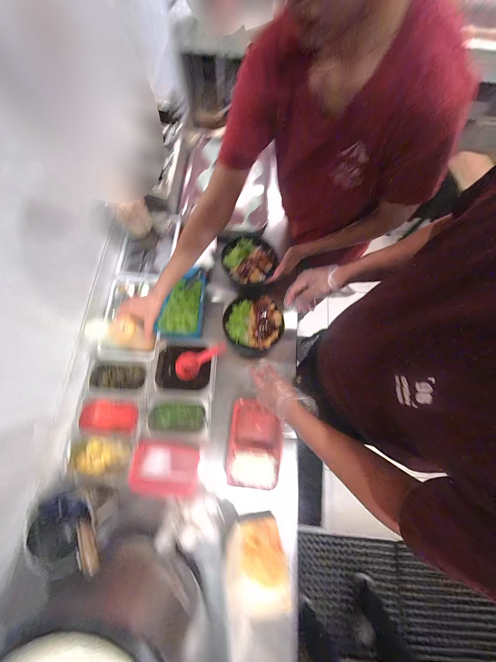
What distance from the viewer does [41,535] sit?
461 millimetres

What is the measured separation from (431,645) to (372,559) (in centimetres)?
43.9

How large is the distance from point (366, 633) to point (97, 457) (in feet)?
5.54

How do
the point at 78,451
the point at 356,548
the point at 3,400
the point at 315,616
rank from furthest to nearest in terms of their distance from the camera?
the point at 356,548, the point at 315,616, the point at 78,451, the point at 3,400

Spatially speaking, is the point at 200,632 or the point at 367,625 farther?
the point at 367,625

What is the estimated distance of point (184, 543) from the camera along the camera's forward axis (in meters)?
0.51

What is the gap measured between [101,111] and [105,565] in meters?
1.03

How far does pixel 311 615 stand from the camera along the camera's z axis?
114.7 cm

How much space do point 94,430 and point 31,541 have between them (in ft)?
0.70

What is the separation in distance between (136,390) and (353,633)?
1.71 meters

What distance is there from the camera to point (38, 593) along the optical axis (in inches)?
16.61

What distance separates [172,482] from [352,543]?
140.4cm

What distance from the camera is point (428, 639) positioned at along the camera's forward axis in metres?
1.16

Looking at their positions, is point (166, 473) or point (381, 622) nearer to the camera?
point (166, 473)

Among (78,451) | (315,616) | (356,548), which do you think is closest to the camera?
(78,451)

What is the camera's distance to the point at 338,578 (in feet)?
4.01

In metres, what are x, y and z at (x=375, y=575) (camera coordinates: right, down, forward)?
(0.723, 1.380, 1.243)

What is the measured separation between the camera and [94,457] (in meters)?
0.58

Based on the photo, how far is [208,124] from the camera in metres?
1.04

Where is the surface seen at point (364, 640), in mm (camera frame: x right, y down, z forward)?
(595, 1585, 1125)

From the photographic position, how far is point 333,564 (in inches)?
49.08

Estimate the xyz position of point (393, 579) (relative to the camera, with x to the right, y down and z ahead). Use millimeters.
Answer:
(822, 1402, 1240)

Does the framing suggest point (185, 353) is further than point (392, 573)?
No
